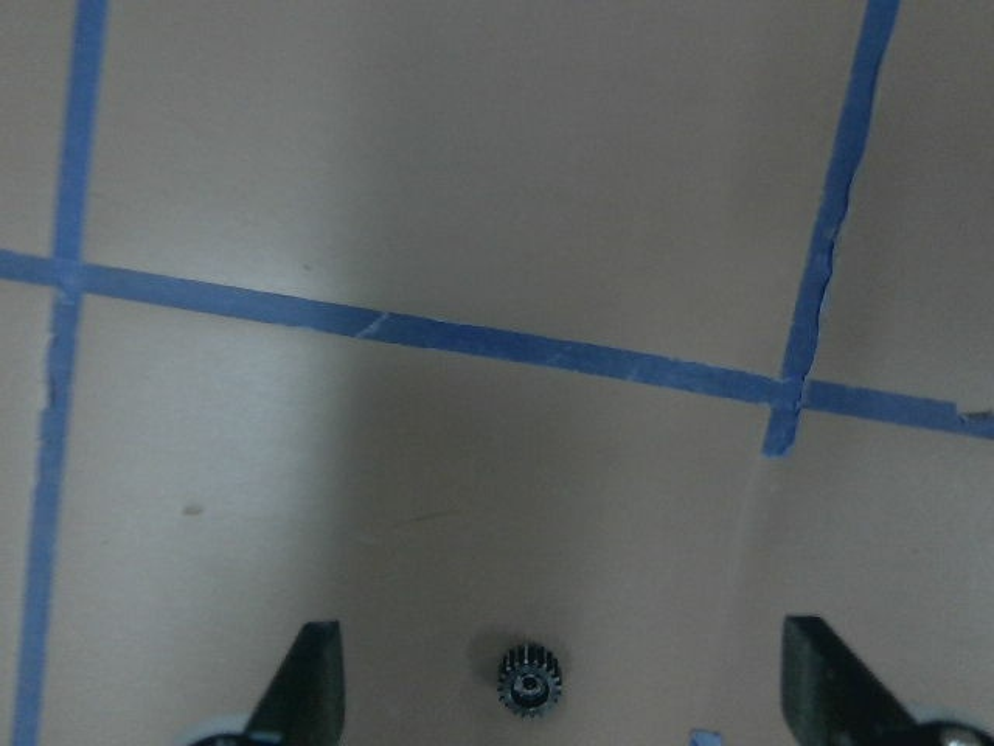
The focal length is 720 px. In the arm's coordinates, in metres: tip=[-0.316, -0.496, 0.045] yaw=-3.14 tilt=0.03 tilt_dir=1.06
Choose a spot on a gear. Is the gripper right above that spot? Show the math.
Gear: at (528, 683)
Where the gripper would land: (542, 519)
Gap right in the image ≈ -0.005 m
Gap up in the image ≈ -0.057 m
Image right, in the arm's axes = (cos(yaw), sin(yaw)) = (cos(-3.14), sin(-3.14)) = (-1.000, -0.002)
Image up, in the arm's axes = (-sin(yaw), cos(yaw)) = (0.002, -1.000)
Move = gap right × image right + gap up × image up = -0.005 × (-1.000, -0.002) + (-0.057) × (0.002, -1.000) = (0.005, 0.057) m
Goal = tip + move = (-0.316, -0.496) + (0.005, 0.057) = (-0.311, -0.439) m
Distance to move = √(0.005² + 0.057²) = 0.057 m
Lined up (within 0.02 m)? 0.057 ≥ 0.02, so no
